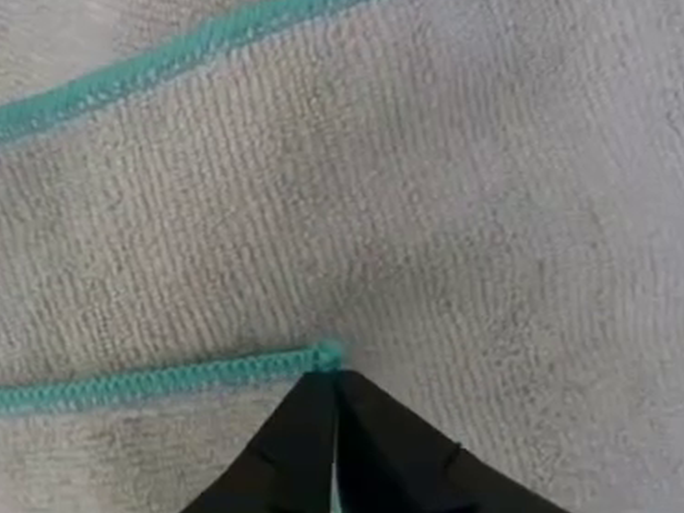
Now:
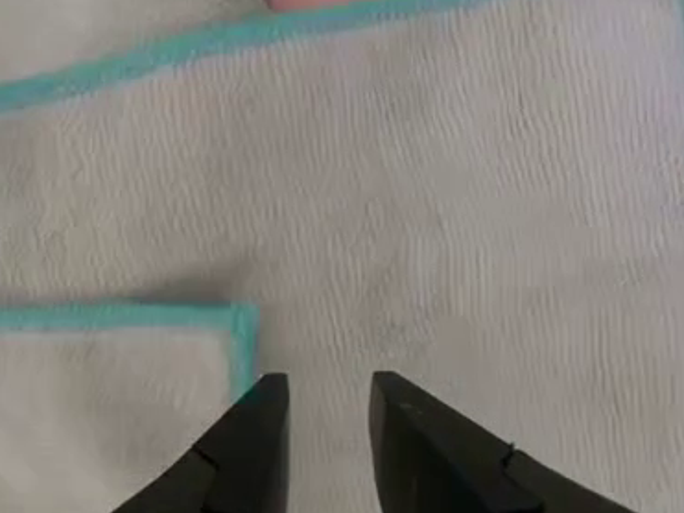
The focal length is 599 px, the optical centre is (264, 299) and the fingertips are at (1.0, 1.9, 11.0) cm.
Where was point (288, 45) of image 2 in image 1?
[374, 4]
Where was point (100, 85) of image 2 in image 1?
[136, 88]
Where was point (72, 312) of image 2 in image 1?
[114, 381]
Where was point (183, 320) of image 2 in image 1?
[247, 373]
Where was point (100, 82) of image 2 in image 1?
[136, 83]
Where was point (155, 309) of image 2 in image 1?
[215, 364]
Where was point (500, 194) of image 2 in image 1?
[677, 175]
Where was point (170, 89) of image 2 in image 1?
[224, 82]
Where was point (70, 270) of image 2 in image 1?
[119, 326]
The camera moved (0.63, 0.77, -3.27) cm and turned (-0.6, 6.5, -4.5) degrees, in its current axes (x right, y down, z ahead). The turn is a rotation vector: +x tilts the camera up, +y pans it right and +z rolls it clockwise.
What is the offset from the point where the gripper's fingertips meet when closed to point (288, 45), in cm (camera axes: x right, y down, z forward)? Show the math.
Same point in image 1: (374, 4)
Lens distortion: small
Corrected for the turn = (374, 4) rotated by (0.6, -6.5, 4.5) degrees = (328, 8)
Disparity in x = 328 − 288 = 40 px
Pixels from centre = 328 − 264 = 64 px
Depth = (focal length × move right − pixels from centre × move ahead) ÷ disparity = (599 × 0.63 − 64 × (-3.27)) ÷ 40 = (377.37 − (-209.28)) ÷ 40 = 586.65 ÷ 40 = 14.7 cm
Right of the camera = (x − centre x) × depth ÷ focal length = (288 − 264) × 14.7 ÷ 599 = 0.6 cm
Down from the camera = (y − centre y) × depth ÷ focal length = (45 − 299) × 14.7 ÷ 599 = -6.2 cm
Offset = (right, down, depth) − fingertips = (0.6, -6.2, 14.7) − (1.0, 1.9, 11.0) = (-0.4, -8.1, 3.7) cm
Between the fingers? no
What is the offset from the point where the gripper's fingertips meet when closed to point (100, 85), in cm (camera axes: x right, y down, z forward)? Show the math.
Same point in image 1: (136, 88)
Lens distortion: small
Corrected for the turn = (136, 88) rotated by (0.6, -6.5, 4.5) degrees = (80, 62)
Disparity in y = 62 − 85 = -23 px
Pixels from centre = 62 − 299 = -237 px
Depth = (focal length × move down − pixels from centre × move ahead) ÷ disparity = (599 × 0.77 − (-237) × (-3.27)) ÷ (-23) = (461.23 − 774.99) ÷ (-23) = -313.76 ÷ (-23) = 13.6 cm
Right of the camera = (x − centre x) × depth ÷ focal length = (100 − 264) × 13.6 ÷ 599 = -3.7 cm
Down from the camera = (y − centre y) × depth ÷ focal length = (85 − 299) × 13.6 ÷ 599 = -4.9 cm
Offset = (right, down, depth) − fingertips = (-3.7, -4.9, 13.6) − (1.0, 1.9, 11.0) = (-4.7, -6.8, 2.6) cm
Between the fingers? no
